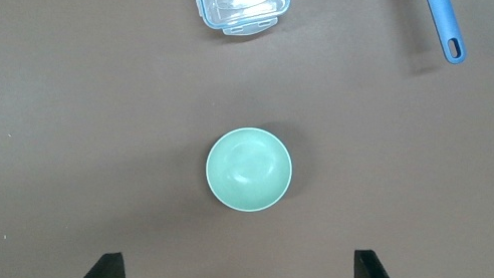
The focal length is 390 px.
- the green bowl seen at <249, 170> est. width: 14 cm.
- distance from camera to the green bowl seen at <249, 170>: 64 cm.
